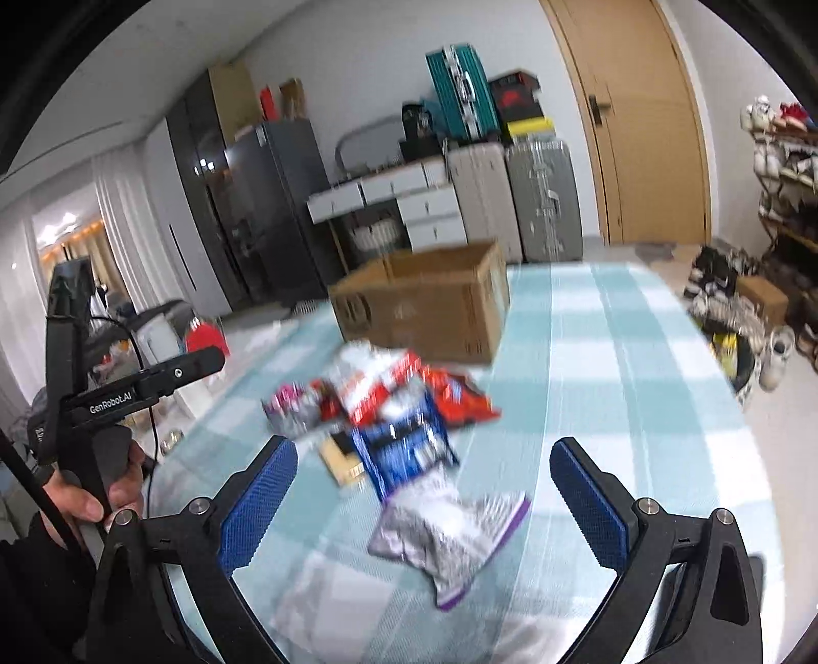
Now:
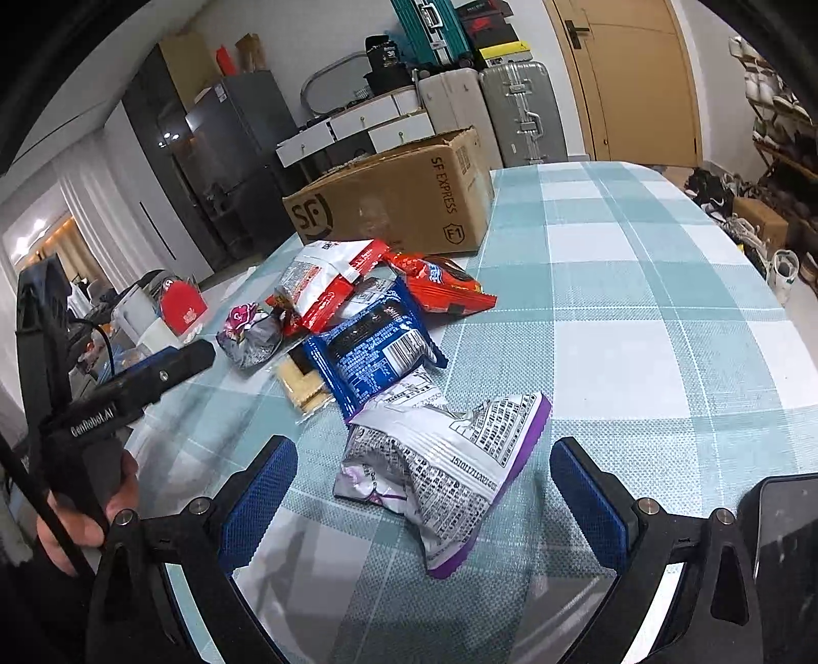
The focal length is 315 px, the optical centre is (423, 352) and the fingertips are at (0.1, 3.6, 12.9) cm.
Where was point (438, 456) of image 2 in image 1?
[451, 529]
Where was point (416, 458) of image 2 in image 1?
[435, 529]
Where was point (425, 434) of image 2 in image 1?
[443, 516]
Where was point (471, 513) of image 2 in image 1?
[470, 569]
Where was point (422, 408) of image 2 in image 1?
[442, 499]
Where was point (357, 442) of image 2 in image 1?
[390, 515]
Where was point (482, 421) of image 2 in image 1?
[482, 510]
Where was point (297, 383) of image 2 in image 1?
[339, 461]
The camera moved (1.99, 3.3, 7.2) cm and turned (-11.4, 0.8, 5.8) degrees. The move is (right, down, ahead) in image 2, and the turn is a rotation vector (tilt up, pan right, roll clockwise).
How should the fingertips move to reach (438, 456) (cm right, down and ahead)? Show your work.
Same point in image 1: (451, 529)
Lens distortion: too large to triangulate
Estimated depth ≈ 13.0 cm
Right of the camera = (x − centre x) × depth ÷ focal length = (438 − 423) × 13.0 ÷ 315 = 0.6 cm
Down from the camera = (y − centre y) × depth ÷ focal length = (456 − 352) × 13.0 ÷ 315 = 4.3 cm
Offset = (right, down, depth) − fingertips = (0.6, 4.3, 13.0) − (0.1, 3.6, 12.9) = (0.5, 0.7, 0.1) cm
Between the fingers? yes
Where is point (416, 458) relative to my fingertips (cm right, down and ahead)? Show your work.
Same point in image 1: (435, 529)
Lens distortion: too large to triangulate
Estimated depth ≈ 12.9 cm
Right of the camera ≈ -0.3 cm
Down from the camera ≈ 4.5 cm
Offset = (right, down, depth) − fingertips = (-0.3, 4.5, 12.9) − (0.1, 3.6, 12.9) = (-0.4, 0.9, 0.0) cm
Between the fingers? yes
